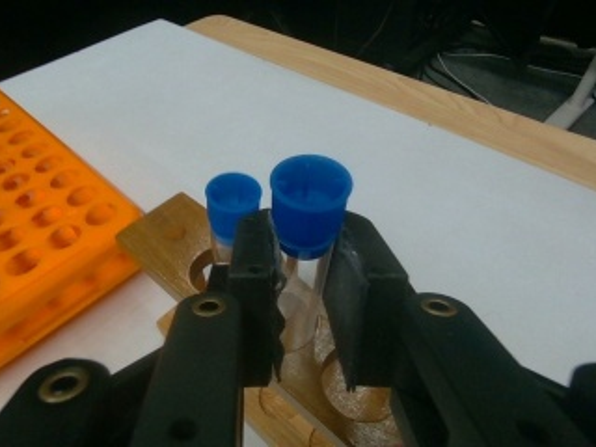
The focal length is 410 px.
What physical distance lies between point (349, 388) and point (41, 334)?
0.188 meters

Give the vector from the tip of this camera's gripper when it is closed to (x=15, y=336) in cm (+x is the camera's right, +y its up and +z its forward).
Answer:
(-14.0, -5.0, 7.7)

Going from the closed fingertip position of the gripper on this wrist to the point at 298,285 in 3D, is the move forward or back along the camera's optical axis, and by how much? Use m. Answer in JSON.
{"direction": "back", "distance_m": 0.028}

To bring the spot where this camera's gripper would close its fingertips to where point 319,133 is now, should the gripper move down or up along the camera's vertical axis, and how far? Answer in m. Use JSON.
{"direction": "up", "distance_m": 0.084}

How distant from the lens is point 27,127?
0.893ft

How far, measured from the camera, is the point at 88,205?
21.8 centimetres

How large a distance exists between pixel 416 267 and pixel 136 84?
0.337 meters

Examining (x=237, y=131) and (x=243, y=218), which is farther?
(x=237, y=131)

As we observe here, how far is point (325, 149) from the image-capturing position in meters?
0.334

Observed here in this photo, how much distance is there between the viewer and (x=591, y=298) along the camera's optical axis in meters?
0.240

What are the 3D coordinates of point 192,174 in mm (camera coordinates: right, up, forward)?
(-83, 39, 313)

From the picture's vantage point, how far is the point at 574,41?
186.1cm

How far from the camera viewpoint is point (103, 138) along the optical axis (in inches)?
13.65

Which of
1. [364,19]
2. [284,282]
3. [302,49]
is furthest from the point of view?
[364,19]

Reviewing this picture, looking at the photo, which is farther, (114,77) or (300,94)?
(114,77)

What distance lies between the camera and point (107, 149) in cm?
33.5

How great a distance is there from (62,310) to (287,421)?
13.1 cm

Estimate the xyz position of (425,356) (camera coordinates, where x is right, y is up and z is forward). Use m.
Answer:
(0.019, -0.020, 0.062)

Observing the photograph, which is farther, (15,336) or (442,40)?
(442,40)

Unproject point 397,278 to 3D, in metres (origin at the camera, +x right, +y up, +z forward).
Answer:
(0.017, -0.010, 0.073)

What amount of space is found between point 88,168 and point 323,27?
4.647 feet

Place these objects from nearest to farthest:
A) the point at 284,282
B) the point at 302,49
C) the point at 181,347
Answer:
1. the point at 181,347
2. the point at 284,282
3. the point at 302,49

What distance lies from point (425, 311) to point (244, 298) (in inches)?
1.21

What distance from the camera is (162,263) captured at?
0.146m

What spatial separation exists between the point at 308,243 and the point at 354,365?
0.027 metres

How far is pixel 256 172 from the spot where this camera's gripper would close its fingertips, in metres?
0.209

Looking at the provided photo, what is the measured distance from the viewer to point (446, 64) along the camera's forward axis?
1792 mm
